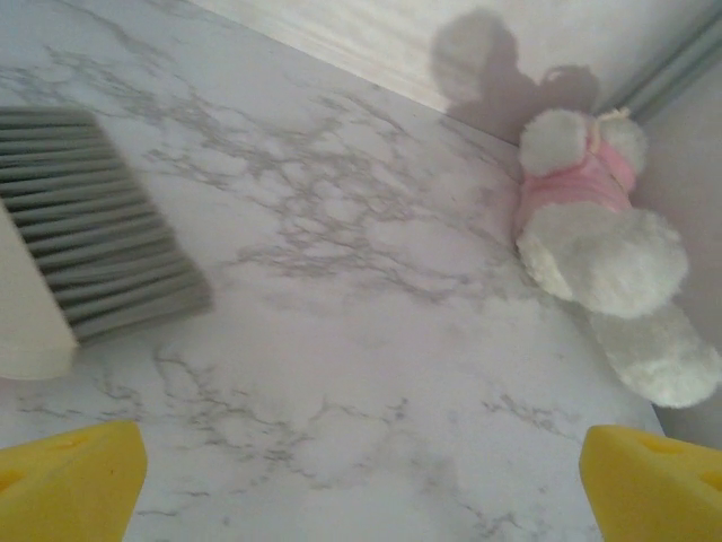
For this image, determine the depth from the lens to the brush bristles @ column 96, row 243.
Looks like 21.2 cm.
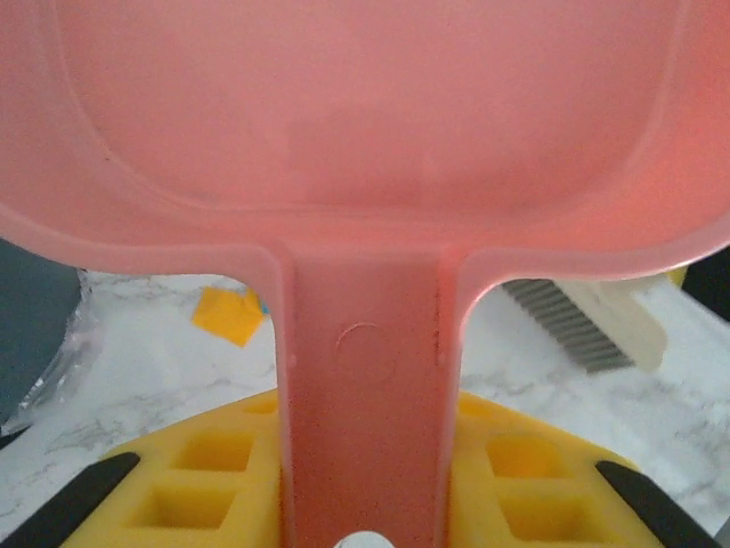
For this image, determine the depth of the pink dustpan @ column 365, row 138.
Looks like 8.5 cm.
